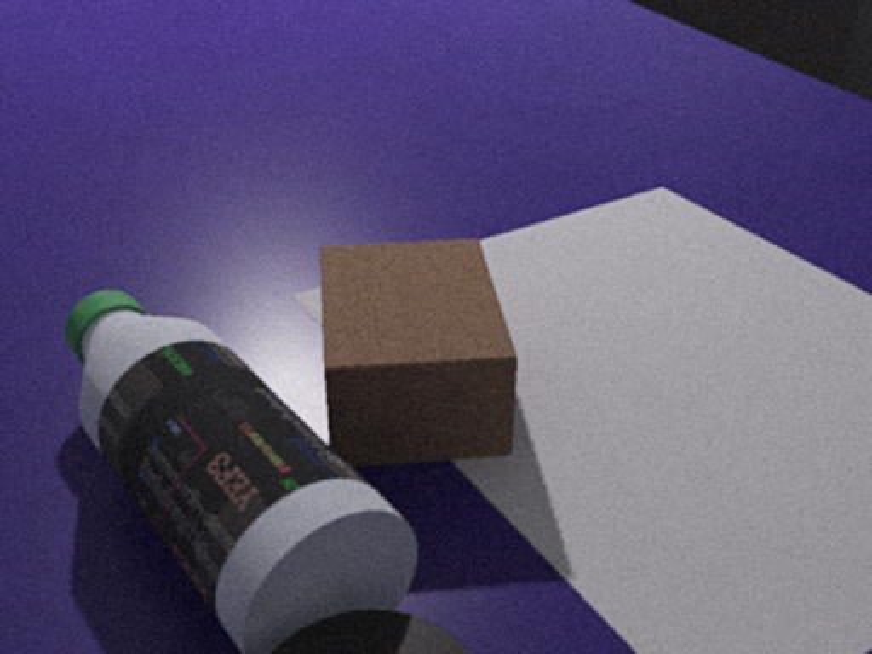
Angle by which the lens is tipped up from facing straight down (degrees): 57
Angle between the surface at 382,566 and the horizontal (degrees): 90
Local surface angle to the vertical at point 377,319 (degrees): 90
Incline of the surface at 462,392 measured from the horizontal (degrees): 90
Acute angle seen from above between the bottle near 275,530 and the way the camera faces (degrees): 37
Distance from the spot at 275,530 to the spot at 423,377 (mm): 95
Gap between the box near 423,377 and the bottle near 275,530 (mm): 14
